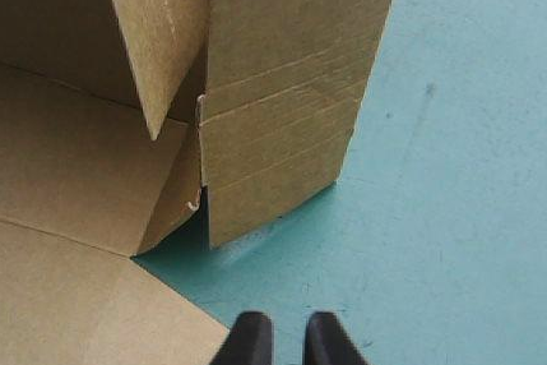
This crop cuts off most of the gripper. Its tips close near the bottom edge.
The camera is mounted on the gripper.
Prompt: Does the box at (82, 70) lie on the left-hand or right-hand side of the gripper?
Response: Left.

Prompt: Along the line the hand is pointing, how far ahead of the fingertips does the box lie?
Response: About 29 cm.

